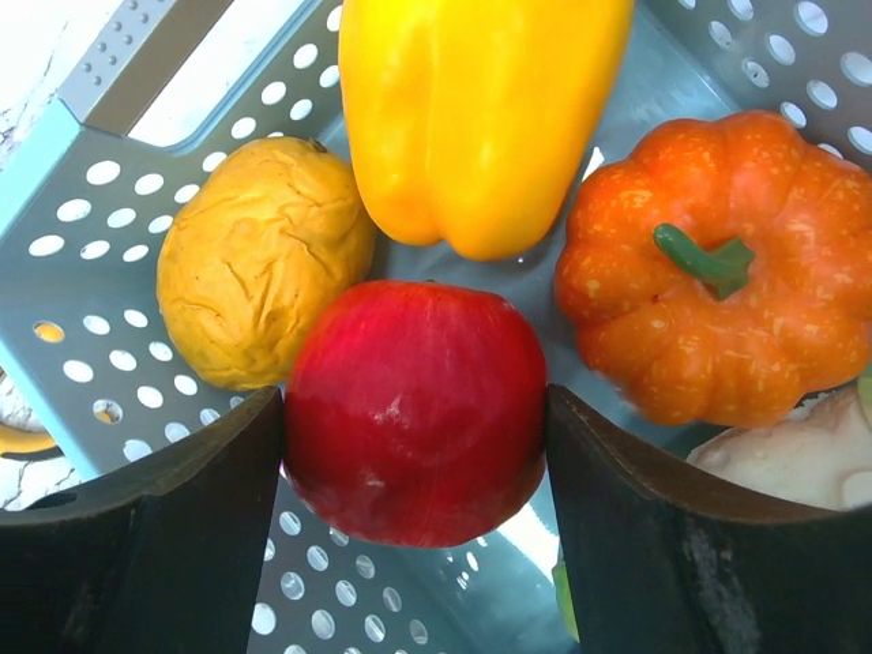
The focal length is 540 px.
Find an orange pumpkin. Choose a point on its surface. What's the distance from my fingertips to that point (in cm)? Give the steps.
Where the fingertips would meet: at (417, 400), depth ≈ 14.9 cm
Orange pumpkin: at (713, 279), depth ≈ 11.3 cm
Forward = object depth - fingertip depth = 11.3 - 14.9 = -3.6 cm
Right of the fingertips ≈ 6.4 cm
Down from the fingertips ≈ -3.0 cm
Straight-line distance = √(forward² + right² + down²) = √((-3.6)² + 6.4² + (-3.0)²) = 7.9 cm
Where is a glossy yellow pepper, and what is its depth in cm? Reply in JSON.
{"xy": [473, 98], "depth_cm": 12.0}
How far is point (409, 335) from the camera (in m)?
0.12
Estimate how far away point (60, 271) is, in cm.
16.1
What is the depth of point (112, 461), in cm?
14.5
